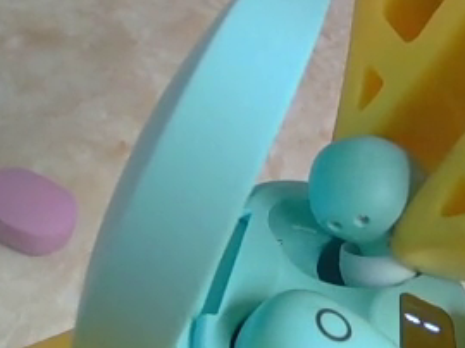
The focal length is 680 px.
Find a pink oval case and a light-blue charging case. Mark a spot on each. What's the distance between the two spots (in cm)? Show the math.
Pink oval case: at (26, 211), depth ~ 39.2 cm
Light-blue charging case: at (200, 180), depth ~ 6.1 cm
Offset in the image plane ~ 17.3 cm
Depth offset = 39.2 - 6.1 = 33.1 cm
Total distance = sqrt(offset in the image plane**2 + depth offset**2) = sqrt(17.3**2 + 33.1**2) = 37.3 cm
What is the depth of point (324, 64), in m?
0.65
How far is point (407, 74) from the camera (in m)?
0.10
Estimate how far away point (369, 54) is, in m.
0.10
